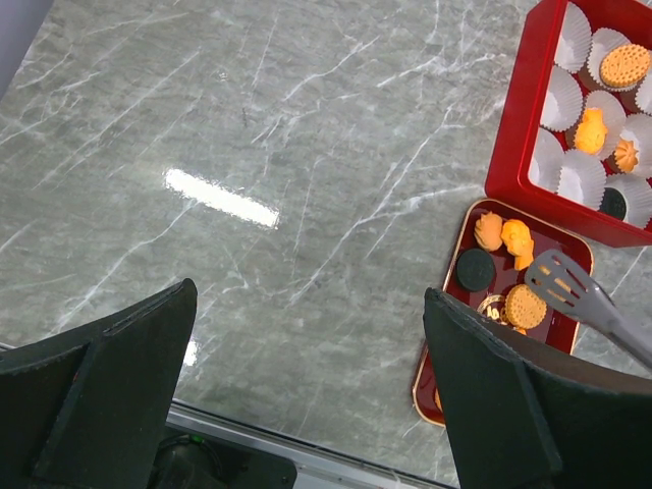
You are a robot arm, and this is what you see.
required lateral move for the tray seen at (557, 330) - Right
fingertips to the round golden cookie seen at (524, 306) - 35.8 centimetres
fingertip distance (the orange flower cookie seen at (490, 223)) - 32.6 centimetres
remaining stroke from fingertips to the tray seen at (557, 330) - 13.2 centimetres
